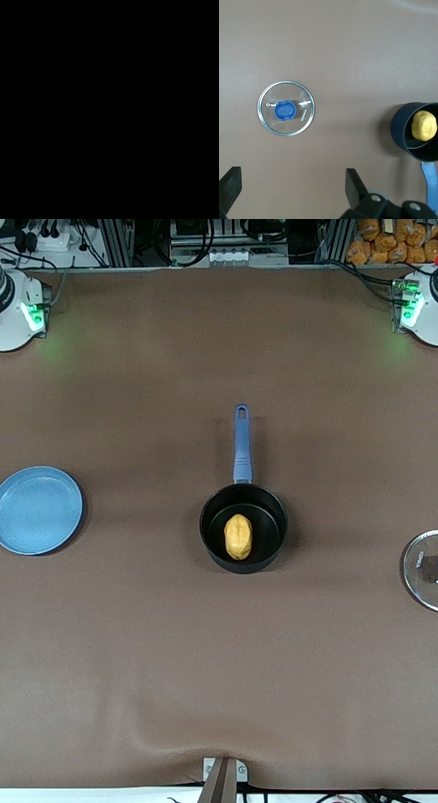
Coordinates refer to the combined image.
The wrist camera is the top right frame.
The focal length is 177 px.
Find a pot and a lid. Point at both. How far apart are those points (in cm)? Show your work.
Pot: at (402, 127), depth ≈ 50.1 cm
Lid: at (286, 109), depth ≈ 48.8 cm
Difference across the image ≈ 33.3 cm
Depth difference = 50.1 - 48.8 = 1.3 cm
Straight-line distance = √(difference across the image² + depth difference²) = √(33.3² + 1.3²) = 33.3 cm
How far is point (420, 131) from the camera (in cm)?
52.1
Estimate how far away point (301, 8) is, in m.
0.518
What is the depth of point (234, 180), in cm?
13.5
